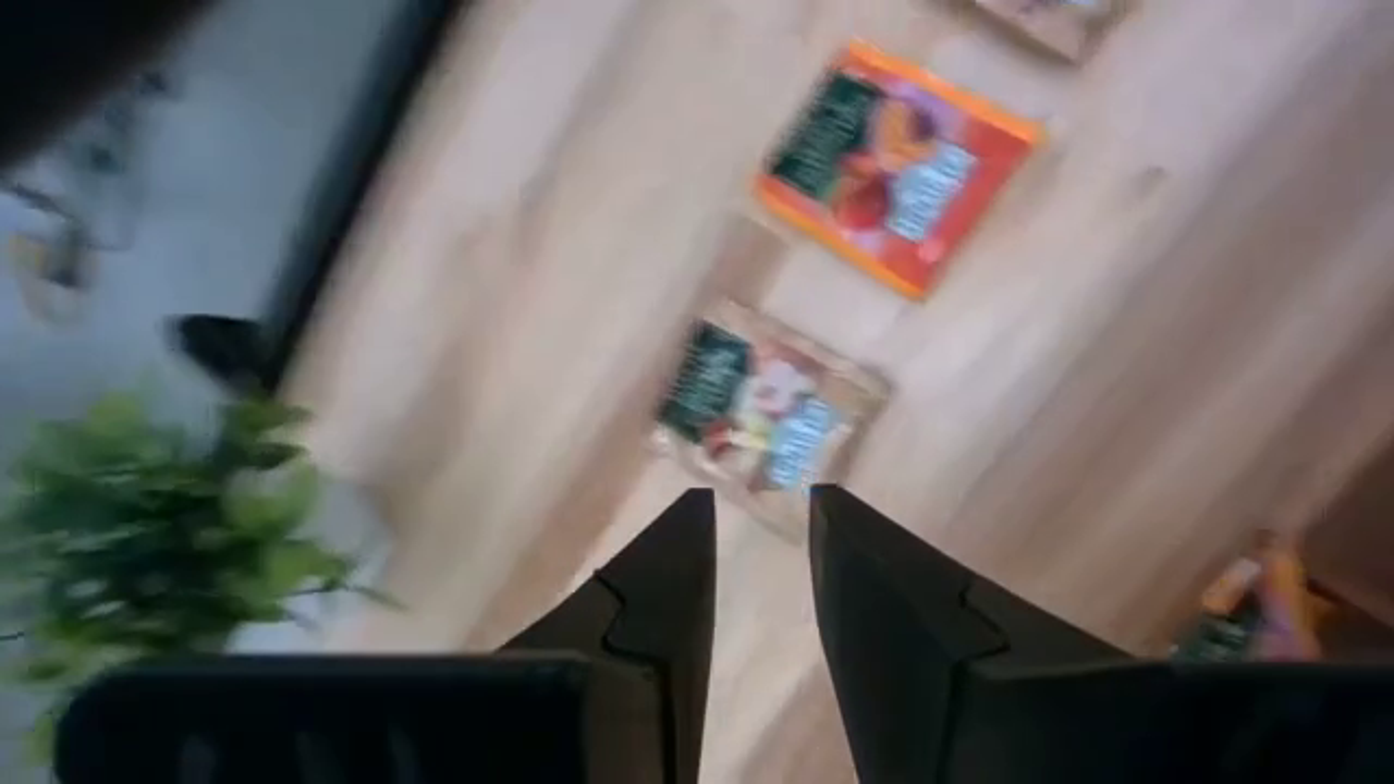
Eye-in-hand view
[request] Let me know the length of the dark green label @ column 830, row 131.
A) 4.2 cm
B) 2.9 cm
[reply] A) 4.2 cm
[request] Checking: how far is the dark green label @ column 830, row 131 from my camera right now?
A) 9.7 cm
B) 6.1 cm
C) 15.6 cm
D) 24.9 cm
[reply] D) 24.9 cm
